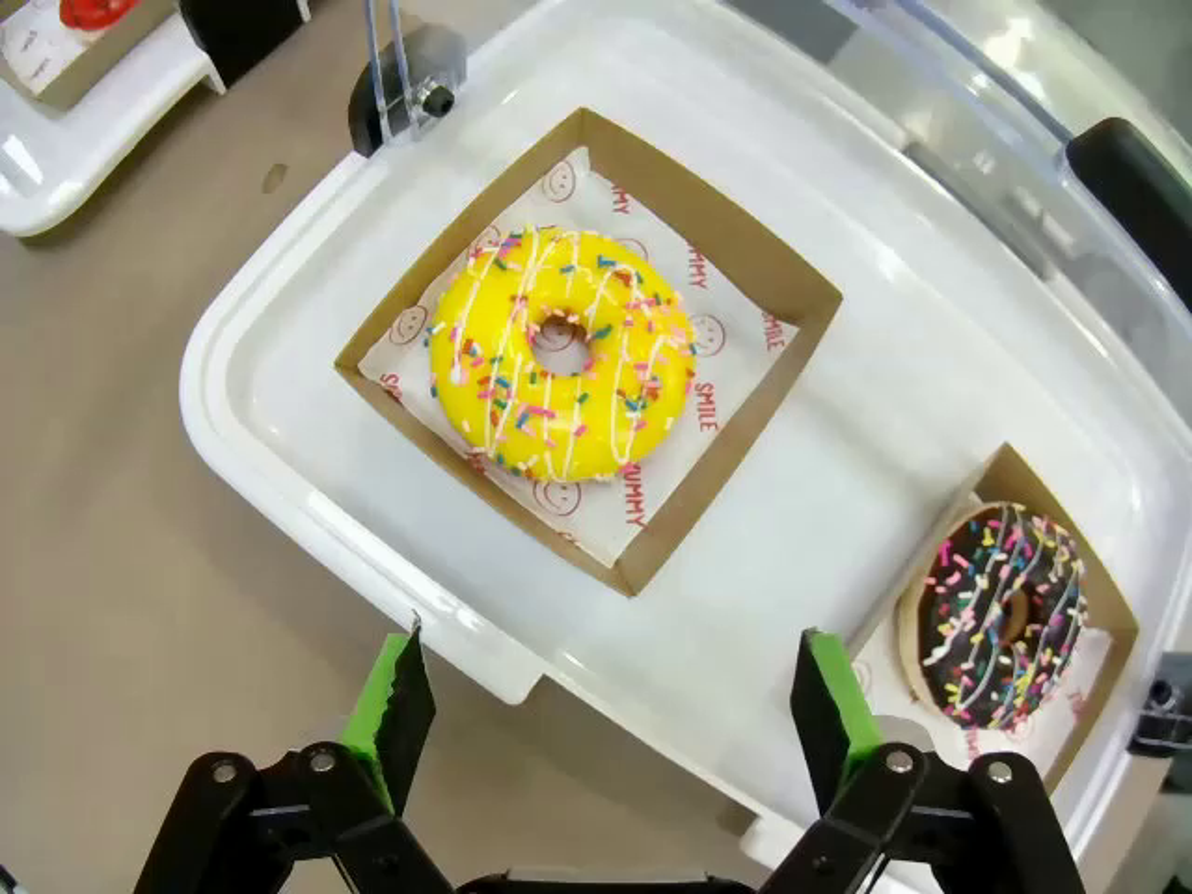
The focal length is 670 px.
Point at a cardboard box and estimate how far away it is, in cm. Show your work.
Pixel: (751, 256)
Edge pixels: (451, 225), (742, 458)
Size in the image = sqrt((742 - 451)**2 + (458 - 225)**2) = 373 px
Real size ~ 13.3 cm
Depth = focal length * real size / size in the image = 670 * 13.3 / 373 = 23.9 cm
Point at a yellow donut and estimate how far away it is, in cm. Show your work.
Pixel: (548, 427)
Edge pixels: (452, 284), (669, 429)
Size in the image = sqrt((669 - 452)**2 + (429 - 284)**2) = 261 px
Real size ~ 8.8 cm
Depth = focal length * real size / size in the image = 670 * 8.8 / 261 = 22.6 cm
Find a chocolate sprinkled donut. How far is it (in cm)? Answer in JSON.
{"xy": [995, 615], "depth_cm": 22.2}
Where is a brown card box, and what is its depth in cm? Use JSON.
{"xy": [81, 75], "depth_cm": 23.3}
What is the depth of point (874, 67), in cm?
27.6
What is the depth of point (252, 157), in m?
0.26
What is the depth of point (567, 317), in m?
0.23
